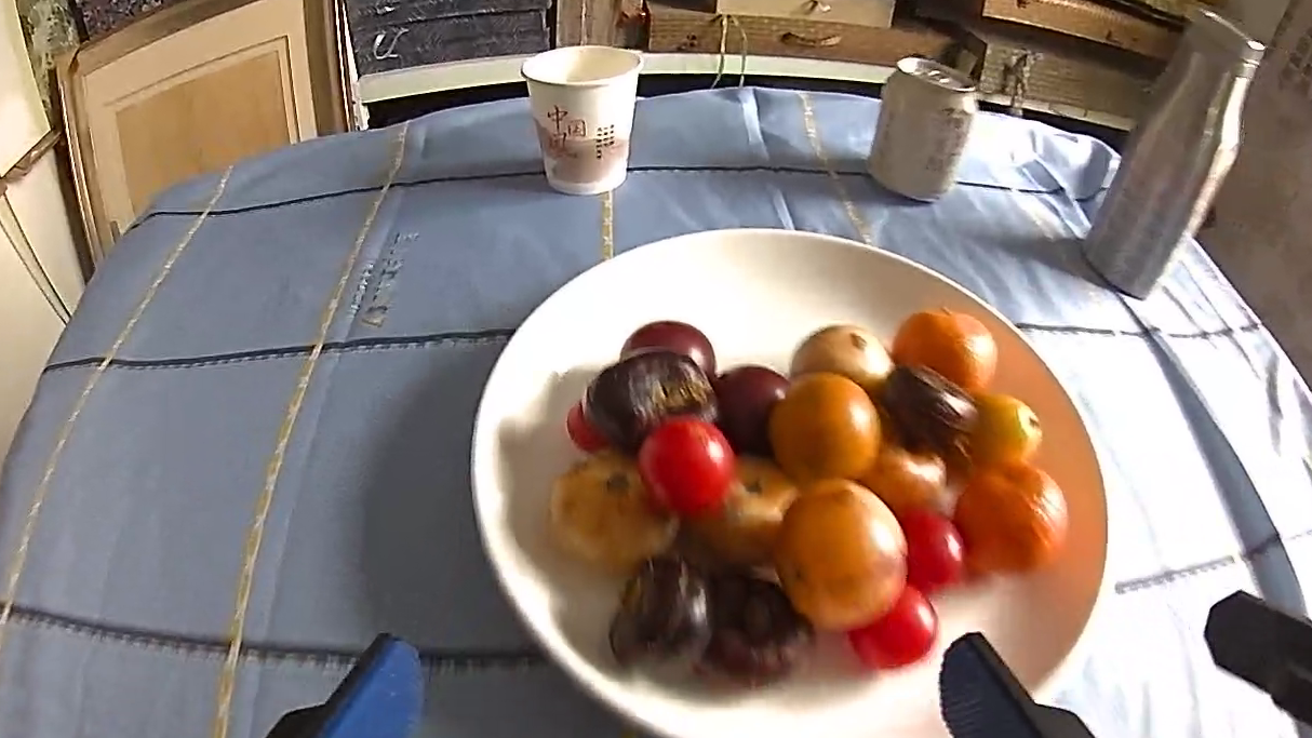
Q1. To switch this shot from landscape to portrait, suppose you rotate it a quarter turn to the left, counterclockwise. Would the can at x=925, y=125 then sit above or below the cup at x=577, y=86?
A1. above

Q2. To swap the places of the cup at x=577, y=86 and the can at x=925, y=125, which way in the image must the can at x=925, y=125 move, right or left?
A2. left

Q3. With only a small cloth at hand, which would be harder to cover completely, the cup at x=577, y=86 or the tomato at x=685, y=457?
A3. the cup

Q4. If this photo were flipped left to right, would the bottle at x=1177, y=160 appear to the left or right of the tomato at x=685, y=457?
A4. left

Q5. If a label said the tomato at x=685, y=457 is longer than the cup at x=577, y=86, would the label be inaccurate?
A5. yes

